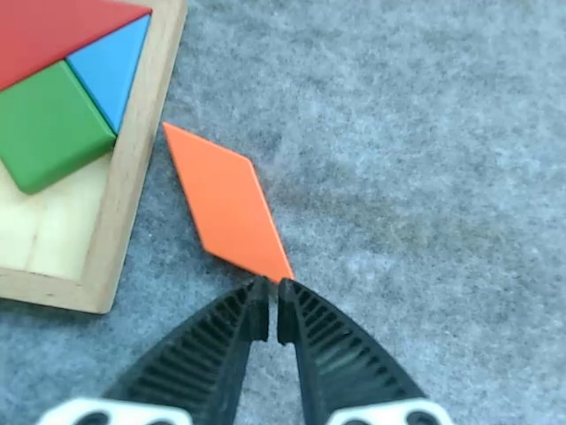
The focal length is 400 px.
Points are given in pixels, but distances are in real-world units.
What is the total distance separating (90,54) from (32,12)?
28 mm

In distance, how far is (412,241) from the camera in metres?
0.149

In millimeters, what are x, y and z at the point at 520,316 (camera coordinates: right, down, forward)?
(84, 38, 147)

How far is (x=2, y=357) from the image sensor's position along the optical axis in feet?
0.423

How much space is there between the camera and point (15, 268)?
13.3 cm

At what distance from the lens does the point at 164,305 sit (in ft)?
0.449

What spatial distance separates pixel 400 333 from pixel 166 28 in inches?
5.54

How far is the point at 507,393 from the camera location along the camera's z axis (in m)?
0.142

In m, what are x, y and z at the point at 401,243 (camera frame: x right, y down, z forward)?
(0.041, 0.012, 0.149)

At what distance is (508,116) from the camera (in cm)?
16.4

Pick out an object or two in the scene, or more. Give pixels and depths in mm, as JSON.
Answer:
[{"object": "orange parallelogram", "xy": [228, 204], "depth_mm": 135}]

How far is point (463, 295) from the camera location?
147 millimetres

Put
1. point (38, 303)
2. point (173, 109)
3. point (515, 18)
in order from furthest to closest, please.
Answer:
point (515, 18)
point (173, 109)
point (38, 303)

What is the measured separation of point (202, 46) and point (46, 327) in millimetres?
116

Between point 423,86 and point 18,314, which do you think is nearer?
point 18,314

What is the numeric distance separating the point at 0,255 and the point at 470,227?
0.167 metres

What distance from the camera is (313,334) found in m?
0.101

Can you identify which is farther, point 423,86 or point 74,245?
point 423,86
